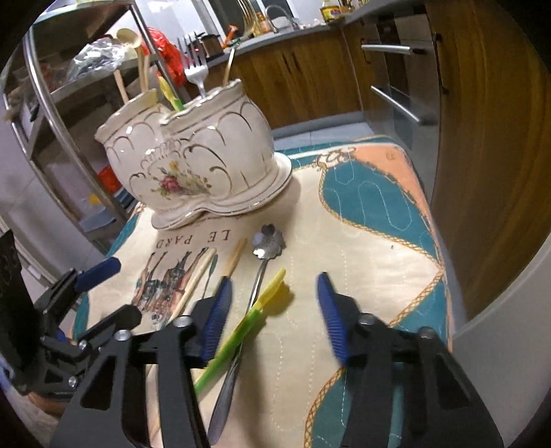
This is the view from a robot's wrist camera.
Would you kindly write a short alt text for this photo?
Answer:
A robotic gripper above utensils on a patterned kitchen tablecloth.
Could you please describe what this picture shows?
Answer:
A black and blue gripper reaches over a patterned tablecloth in a kitchen, where a metal spoon, a green and yellow utensil and wooden sticks lie in front of a decorated white ceramic holder full of utensils.
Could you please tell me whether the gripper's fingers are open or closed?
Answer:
They are open.
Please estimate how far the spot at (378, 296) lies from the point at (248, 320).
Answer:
8.2 cm
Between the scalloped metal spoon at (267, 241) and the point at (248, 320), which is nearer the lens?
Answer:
the point at (248, 320)
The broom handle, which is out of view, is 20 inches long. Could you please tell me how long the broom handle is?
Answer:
20 inches
